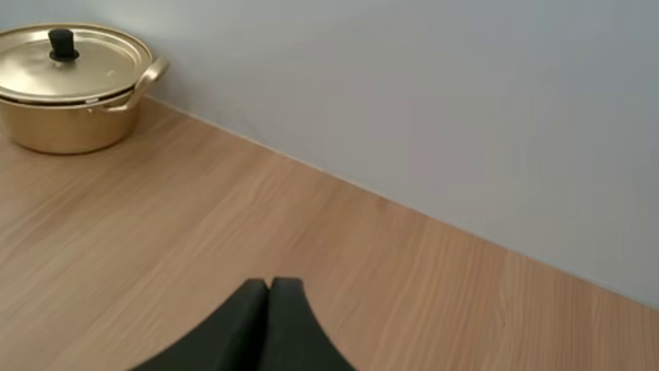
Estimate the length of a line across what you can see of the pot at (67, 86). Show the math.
Actual size ≈ 12.6 cm
Edge pixels: (54, 152), (59, 24)
Apparent size = √((59 - 54)² + (152 - 24)²) = 128 px
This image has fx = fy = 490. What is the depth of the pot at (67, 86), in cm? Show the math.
Depth = focal length × actual size / apparent size = 490 × 12.6 / 128 = 48.2 cm
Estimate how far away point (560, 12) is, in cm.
36.1
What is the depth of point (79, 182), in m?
0.461
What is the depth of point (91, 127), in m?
0.472
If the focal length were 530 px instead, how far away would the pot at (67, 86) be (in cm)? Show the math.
Depth = focal length × actual size / apparent size = 530 × 12.6 / 128 = 52.2 cm
